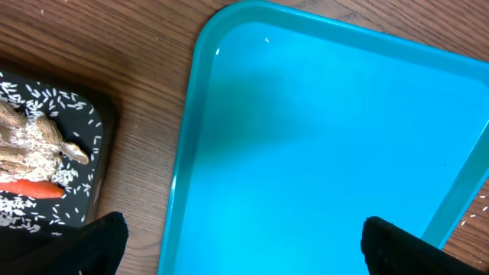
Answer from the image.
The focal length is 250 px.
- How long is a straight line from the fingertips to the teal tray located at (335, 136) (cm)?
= 17.2
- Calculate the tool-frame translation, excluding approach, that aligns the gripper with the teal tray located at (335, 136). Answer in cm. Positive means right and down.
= [8.7, 3.2]
